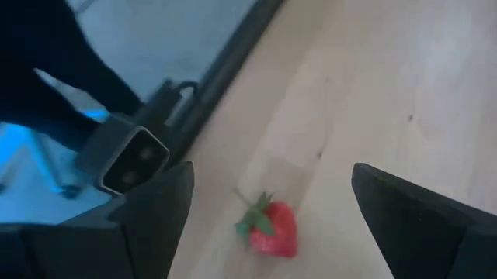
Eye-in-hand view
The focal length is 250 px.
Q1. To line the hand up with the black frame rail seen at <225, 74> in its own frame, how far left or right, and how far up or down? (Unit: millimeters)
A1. Move 32 millimeters left and 30 millimeters up.

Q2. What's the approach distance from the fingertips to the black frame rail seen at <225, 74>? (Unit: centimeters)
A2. Roughly 14.5 centimeters.

